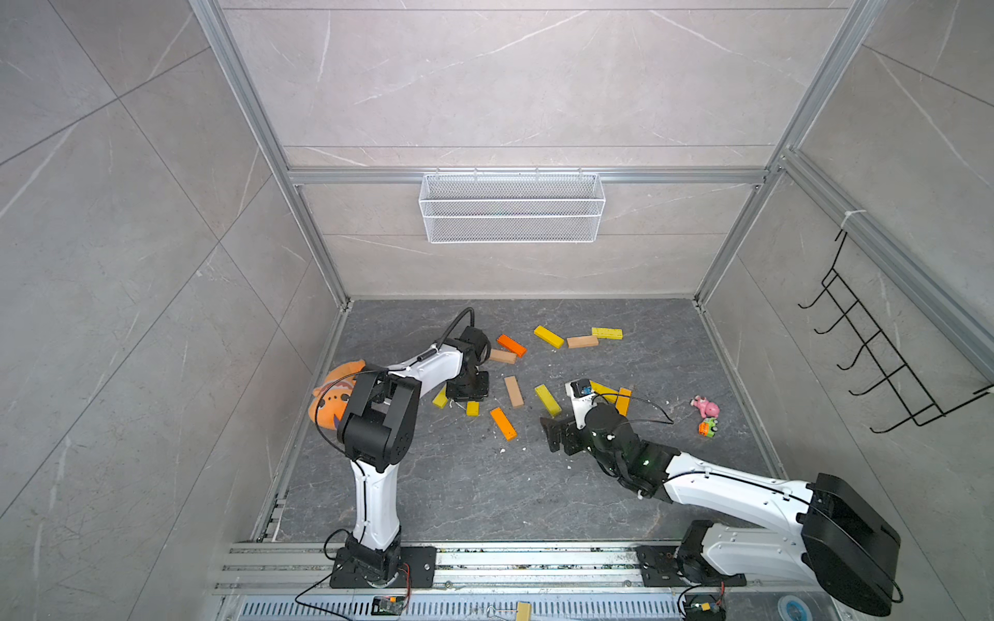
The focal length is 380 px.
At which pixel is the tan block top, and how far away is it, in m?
(587, 340), 1.120 m
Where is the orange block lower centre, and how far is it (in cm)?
(506, 427), 93.7 cm
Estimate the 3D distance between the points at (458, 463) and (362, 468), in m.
0.365
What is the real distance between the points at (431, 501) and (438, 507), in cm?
2.1
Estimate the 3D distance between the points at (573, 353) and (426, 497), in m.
0.546
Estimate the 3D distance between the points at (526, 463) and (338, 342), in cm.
67.2
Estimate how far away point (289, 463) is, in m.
0.941
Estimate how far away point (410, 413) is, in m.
0.540
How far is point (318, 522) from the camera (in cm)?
80.9
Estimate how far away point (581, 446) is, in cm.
73.6
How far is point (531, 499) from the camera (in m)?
0.839
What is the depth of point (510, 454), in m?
0.903
